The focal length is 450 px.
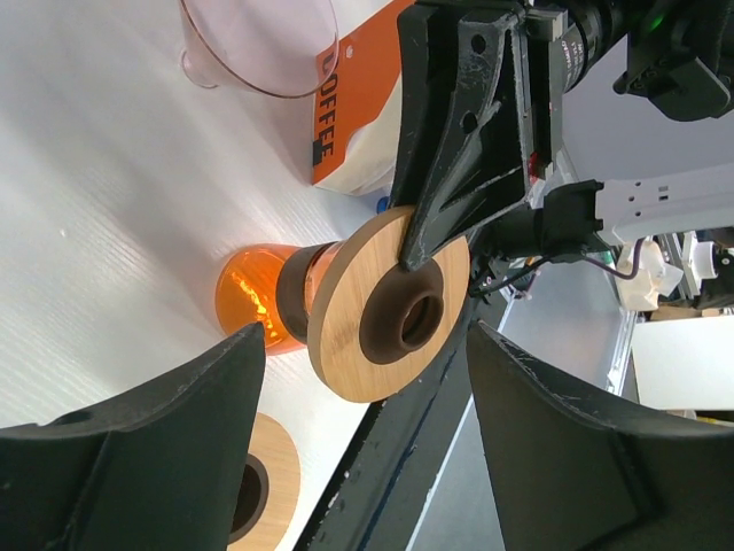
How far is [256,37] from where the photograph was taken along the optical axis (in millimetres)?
381

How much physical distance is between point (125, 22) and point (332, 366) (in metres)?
0.281

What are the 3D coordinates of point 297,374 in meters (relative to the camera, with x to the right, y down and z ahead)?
(-0.063, 0.083, 0.387)

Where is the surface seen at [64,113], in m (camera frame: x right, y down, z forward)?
(-0.194, -0.105, 0.280)

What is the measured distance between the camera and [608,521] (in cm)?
6.6

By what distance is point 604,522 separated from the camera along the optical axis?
67mm

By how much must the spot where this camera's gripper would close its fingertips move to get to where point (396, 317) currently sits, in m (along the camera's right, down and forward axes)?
(0.015, 0.003, 0.091)

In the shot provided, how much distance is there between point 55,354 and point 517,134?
29.1cm

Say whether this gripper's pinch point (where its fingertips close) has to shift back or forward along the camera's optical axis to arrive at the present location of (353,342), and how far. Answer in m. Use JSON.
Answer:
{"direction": "forward", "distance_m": 0.089}

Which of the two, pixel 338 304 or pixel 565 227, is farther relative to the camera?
pixel 565 227

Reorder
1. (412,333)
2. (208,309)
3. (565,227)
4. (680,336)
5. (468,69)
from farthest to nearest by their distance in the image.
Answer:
(680,336) → (565,227) → (208,309) → (412,333) → (468,69)

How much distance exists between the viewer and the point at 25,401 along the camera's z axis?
0.839 ft

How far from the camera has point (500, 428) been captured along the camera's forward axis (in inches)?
4.46

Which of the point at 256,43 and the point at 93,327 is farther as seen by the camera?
the point at 256,43

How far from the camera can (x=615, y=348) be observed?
0.934 meters

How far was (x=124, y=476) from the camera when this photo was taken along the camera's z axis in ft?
0.214

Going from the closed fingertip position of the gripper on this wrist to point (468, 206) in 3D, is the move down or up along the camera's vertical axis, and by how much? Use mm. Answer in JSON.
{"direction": "up", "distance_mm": 57}

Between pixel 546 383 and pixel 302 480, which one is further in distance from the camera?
pixel 302 480

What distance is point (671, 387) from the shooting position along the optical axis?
7.941ft

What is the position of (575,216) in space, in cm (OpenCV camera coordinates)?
(23.5, -7.2, 51.3)

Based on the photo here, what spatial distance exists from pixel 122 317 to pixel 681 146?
827 millimetres

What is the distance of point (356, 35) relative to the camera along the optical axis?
382 mm

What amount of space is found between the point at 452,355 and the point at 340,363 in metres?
0.324

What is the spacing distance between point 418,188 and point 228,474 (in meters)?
0.177

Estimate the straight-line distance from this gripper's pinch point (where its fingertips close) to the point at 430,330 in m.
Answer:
0.123

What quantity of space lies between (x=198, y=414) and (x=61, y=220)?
0.813 ft

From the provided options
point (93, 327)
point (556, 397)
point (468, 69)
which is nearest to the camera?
point (556, 397)
